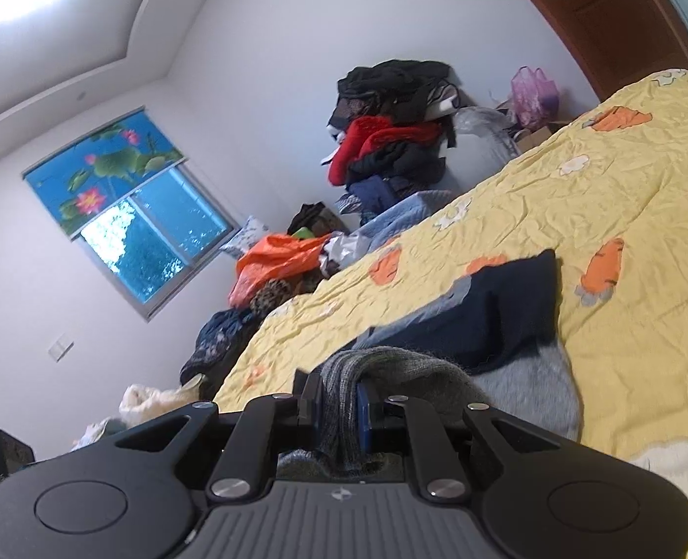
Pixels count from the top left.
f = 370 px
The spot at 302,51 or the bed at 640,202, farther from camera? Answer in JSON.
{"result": "spot at 302,51"}
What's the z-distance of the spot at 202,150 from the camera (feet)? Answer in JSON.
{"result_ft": 9.7}
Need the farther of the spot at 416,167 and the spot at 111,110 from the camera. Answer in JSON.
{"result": "spot at 111,110"}
